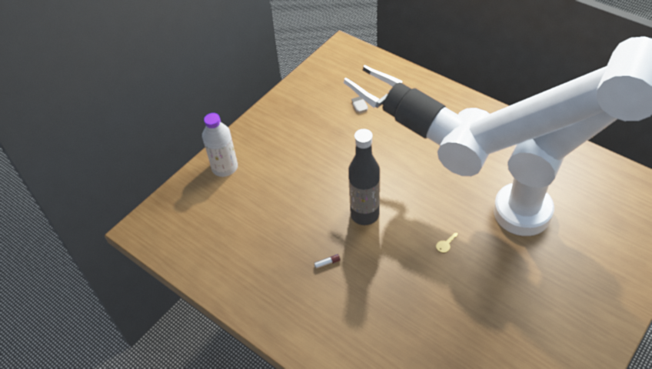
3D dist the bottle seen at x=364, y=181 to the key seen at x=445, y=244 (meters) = 0.21
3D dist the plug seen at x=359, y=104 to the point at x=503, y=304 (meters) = 0.57
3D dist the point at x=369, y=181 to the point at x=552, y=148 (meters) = 0.32
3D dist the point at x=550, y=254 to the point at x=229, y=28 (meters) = 1.00
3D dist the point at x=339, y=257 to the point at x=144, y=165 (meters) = 0.71
